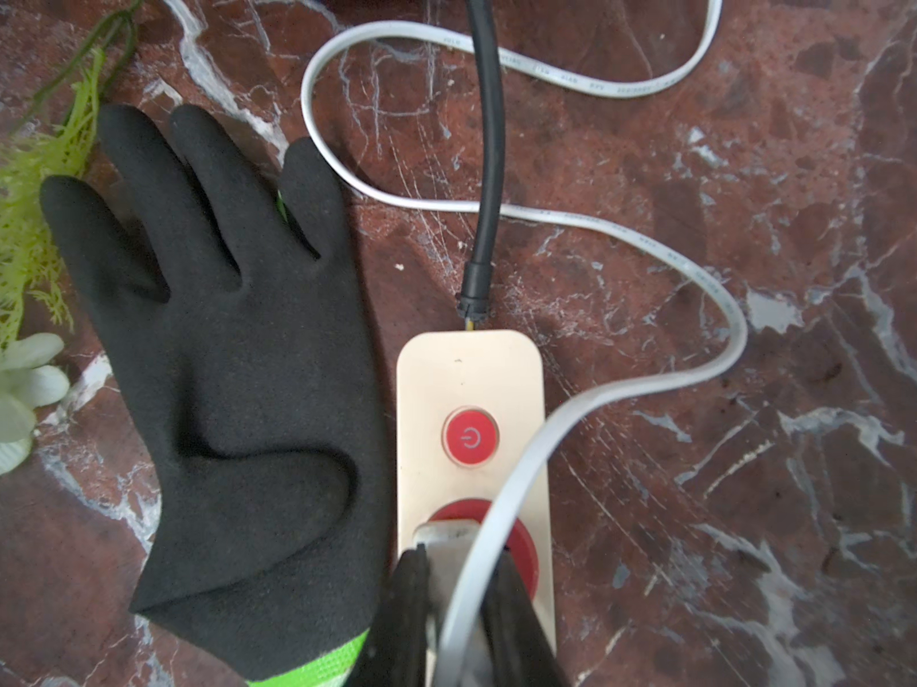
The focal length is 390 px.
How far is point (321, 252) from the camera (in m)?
0.146
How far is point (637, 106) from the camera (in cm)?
15.6
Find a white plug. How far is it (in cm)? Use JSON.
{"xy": [442, 537], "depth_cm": 9.3}
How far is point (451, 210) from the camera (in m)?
0.156
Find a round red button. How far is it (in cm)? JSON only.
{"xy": [470, 437], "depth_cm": 11.7}
